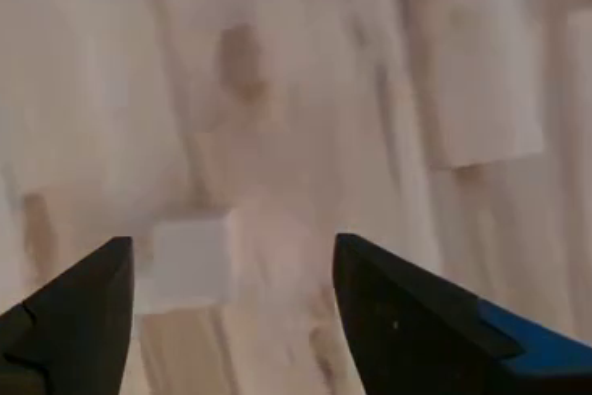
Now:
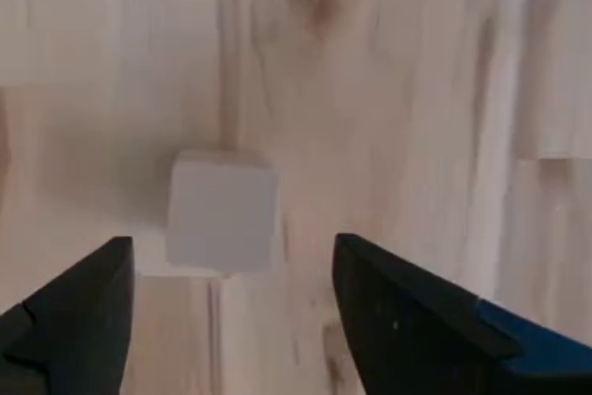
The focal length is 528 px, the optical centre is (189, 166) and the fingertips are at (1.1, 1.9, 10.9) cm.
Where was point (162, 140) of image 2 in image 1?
[151, 207]
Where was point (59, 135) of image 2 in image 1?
[82, 216]
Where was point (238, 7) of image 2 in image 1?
[188, 102]
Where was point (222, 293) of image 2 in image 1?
[223, 314]
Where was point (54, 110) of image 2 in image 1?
[76, 201]
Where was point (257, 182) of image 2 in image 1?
[221, 230]
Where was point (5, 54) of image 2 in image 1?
[39, 167]
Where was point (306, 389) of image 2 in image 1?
[306, 385]
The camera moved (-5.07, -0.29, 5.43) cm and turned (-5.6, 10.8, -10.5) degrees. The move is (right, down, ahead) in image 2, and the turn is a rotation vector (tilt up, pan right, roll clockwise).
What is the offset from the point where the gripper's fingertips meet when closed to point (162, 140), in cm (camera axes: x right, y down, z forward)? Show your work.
Same point in image 1: (151, 207)
Lens distortion: small
With the camera's turn undone = (151, 207) rotated by (5.6, -10.8, 10.5) degrees = (47, 139)
Shift in x = 47 - 162 = -115 px
Pixels from centre = 47 - 189 = -142 px
Depth = (focal length × move right - pixels from centre × move ahead) / shift = (528 × (-5.07) - (-142) × 5.43) / (-115) = (-2676.96 - (-771.06)) / (-115) = -1905.9 / (-115) = 16.6 cm
Right of the camera = (x - centre x) × depth / focal length = (162 - 189) × 16.6 / 528 = -0.8 cm
Down from the camera = (y - centre y) × depth / focal length = (140 - 166) × 16.6 / 528 = -0.8 cm
Offset = (right, down, depth) - fingertips = (-0.8, -0.8, 16.6) - (1.1, 1.9, 10.9) = (-1.9, -2.7, 5.7) cm
Is that point where the fingertips would close? no
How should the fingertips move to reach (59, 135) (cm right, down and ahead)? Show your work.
Same point in image 1: (82, 216)
Lens distortion: small
With the camera's turn undone = (82, 216) rotated by (5.6, -10.8, 10.5) degrees = (-29, 135)
Shift in x = -29 - 59 = -88 px
Pixels from centre = -29 - 189 = -218 px
Depth = (focal length × move right - pixels from centre × move ahead) / shift = (528 × (-5.07) - (-218) × 5.43) / (-88) = (-2676.96 - (-1183.74)) / (-88) = -1493.22 / (-88) = 17.0 cm
Right of the camera = (x - centre x) × depth / focal length = (59 - 189) × 17.0 / 528 = -4.2 cm
Down from the camera = (y - centre y) × depth / focal length = (135 - 166) × 17.0 / 528 = -1.0 cm
Offset = (right, down, depth) - fingertips = (-4.2, -1.0, 17.0) - (1.1, 1.9, 10.9) = (-5.3, -2.9, 6.1) cm
Is that point where the fingertips would close? no
